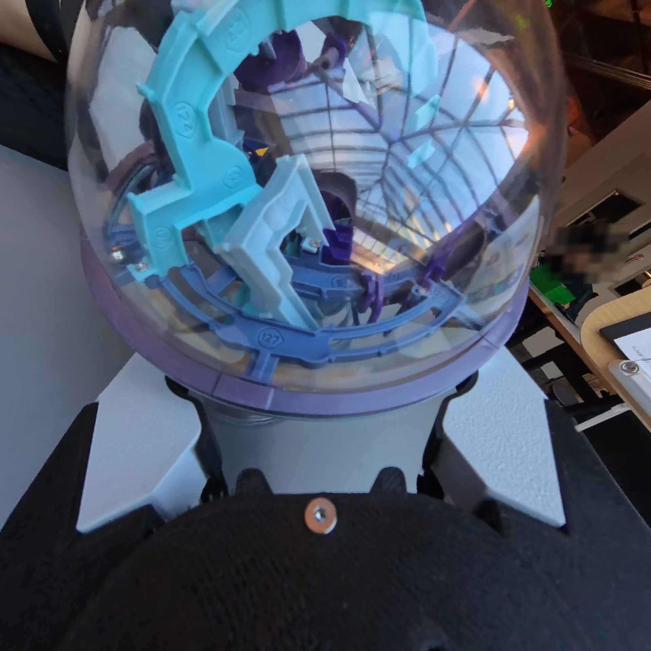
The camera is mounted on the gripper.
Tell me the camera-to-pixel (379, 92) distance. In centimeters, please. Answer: 6.3cm.
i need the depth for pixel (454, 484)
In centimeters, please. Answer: 6.6cm.
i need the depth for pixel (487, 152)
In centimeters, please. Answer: 6.8cm.
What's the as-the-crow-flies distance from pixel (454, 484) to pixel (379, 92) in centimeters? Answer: 9.4cm.
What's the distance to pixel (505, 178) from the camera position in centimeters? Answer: 7.1cm.
